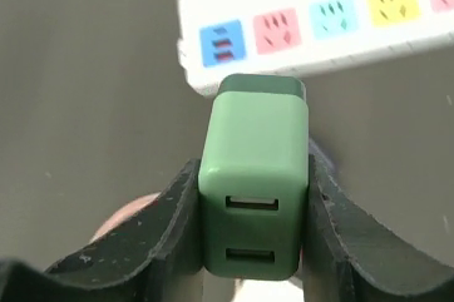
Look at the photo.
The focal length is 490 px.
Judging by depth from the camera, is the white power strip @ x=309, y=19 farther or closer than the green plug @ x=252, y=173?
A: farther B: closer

A

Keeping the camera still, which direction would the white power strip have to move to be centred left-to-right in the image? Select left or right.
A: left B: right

A

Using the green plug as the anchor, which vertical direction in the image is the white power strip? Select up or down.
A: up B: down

A

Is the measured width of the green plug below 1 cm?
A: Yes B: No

B

